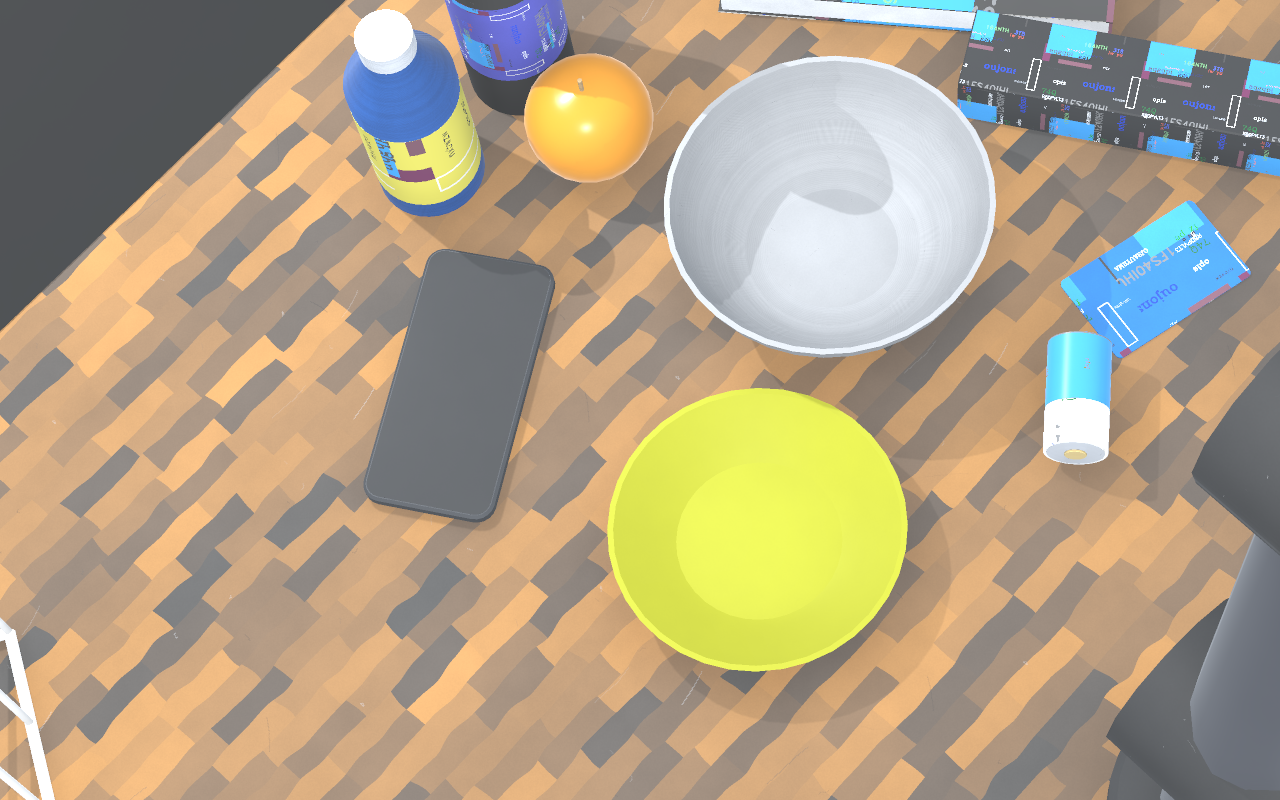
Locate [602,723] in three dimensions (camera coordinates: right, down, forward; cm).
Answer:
(-1.9, 16.3, 142.4)

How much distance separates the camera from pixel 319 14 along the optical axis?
2.107 m

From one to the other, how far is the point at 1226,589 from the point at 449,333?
0.427 meters

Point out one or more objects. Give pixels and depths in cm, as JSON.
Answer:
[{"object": "phone", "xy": [460, 385], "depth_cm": 149.4}, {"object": "bowl", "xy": [829, 206], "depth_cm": 151.7}]

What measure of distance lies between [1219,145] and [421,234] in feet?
1.412

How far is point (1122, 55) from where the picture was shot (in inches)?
58.89

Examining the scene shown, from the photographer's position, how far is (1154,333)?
147.4 cm

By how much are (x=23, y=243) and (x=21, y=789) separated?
702mm

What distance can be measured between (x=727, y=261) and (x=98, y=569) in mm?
370

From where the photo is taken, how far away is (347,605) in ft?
4.796

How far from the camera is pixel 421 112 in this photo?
144.5cm

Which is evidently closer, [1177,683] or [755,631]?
[1177,683]

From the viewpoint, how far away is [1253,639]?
107.6 centimetres

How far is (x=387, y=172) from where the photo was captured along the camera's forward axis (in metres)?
1.503

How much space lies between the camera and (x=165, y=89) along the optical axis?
2010 millimetres

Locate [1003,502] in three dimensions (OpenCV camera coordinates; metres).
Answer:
(0.187, 0.053, 1.448)

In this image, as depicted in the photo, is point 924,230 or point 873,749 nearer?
point 873,749
